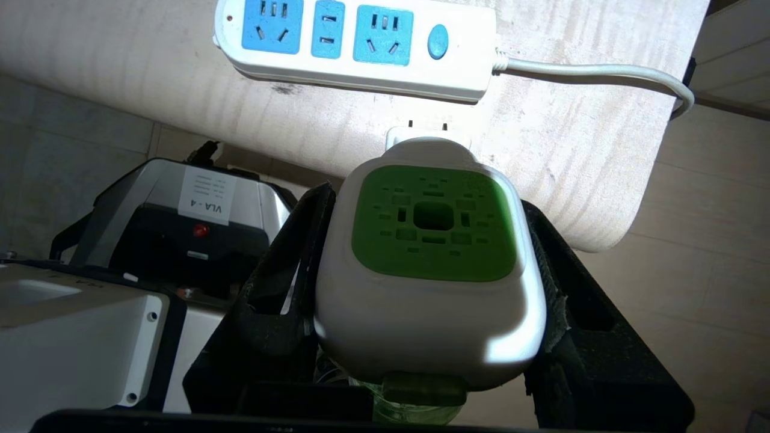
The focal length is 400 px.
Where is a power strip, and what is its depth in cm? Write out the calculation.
Pixel: (391, 46)
Edges: (215, 24), (497, 56)
Apparent size = √((497 − 215)² + (56 − 24)²) = 284 px
Physical size ≈ 18.3 cm
Distance from the camera = focal length × physical size / apparent size = 400 × 18.3 / 284 = 25.8 cm
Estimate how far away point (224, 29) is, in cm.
25.2
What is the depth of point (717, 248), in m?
1.020
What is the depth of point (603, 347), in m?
0.074
